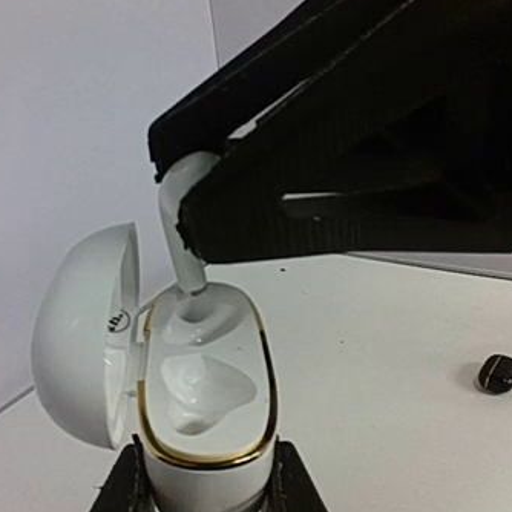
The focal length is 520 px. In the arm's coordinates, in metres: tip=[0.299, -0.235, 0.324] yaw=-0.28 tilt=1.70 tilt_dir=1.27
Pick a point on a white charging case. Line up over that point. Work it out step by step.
White charging case: at (196, 368)
Going straight down, the gripper lands at: (209, 468)
Offset right in the picture ≈ 0.001 m
Offset up in the picture ≈ -0.001 m
Picture right, in the arm's axes = (cos(yaw), sin(yaw)) = (cos(-0.28), sin(-0.28)) = (0.961, -0.276)
Picture up, in the arm's axes = (-sin(yaw), cos(yaw)) = (0.276, 0.961)
Move = offset right × picture right + offset up × picture up = 0.001 × (0.961, -0.276) + (-0.001) × (0.276, 0.961) = (0.001, -0.001) m
New position = tip + move = (0.299, -0.235) + (0.001, -0.001) = (0.300, -0.236) m
Length of the move = √(0.001² + (-0.001)²) = 0.001 m
Lined up already (within 0.02 m)? 0.001 < 0.02, so yes
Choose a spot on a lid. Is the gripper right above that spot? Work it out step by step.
Lid: at (83, 356)
Going straight down, the gripper lands at: (209, 468)
Offset right in the picture ≈ -0.015 m
Offset up in the picture ≈ -0.006 m (as if seen from straight overhead; perspective puts the point's pixel above the landing spot)
Picture right, in the arm's axes = (cos(yaw), sin(yaw)) = (cos(-0.28), sin(-0.28)) = (0.961, -0.276)
Picture up, in the arm's axes = (-sin(yaw), cos(yaw)) = (0.276, 0.961)
Move = offset right × picture right + offset up × picture up = -0.015 × (0.961, -0.276) + (-0.006) × (0.276, 0.961) = (-0.016, -0.002) m
New position = tip + move = (0.299, -0.235) + (-0.016, -0.002) = (0.283, -0.237) m
Length of the move = √((-0.016)² + (-0.002)²) = 0.016 m
Lined up (within 0.02 m)? 0.016 < 0.02, so yes
